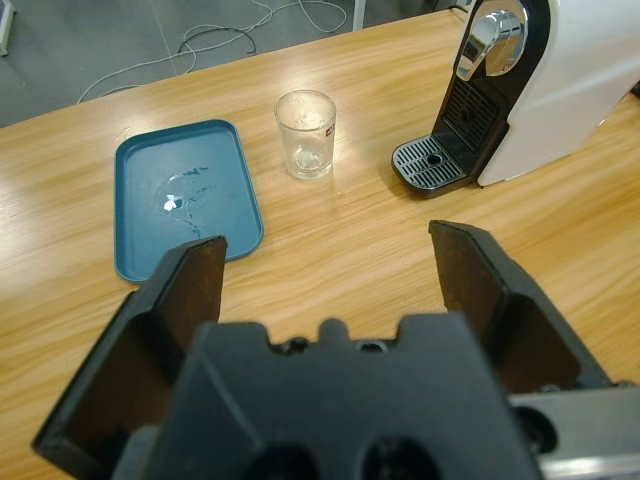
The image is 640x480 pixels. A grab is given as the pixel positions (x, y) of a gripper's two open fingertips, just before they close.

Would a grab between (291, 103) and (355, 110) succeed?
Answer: No

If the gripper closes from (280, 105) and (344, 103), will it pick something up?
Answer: No

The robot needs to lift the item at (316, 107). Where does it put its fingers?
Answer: [[270, 132], [342, 128]]

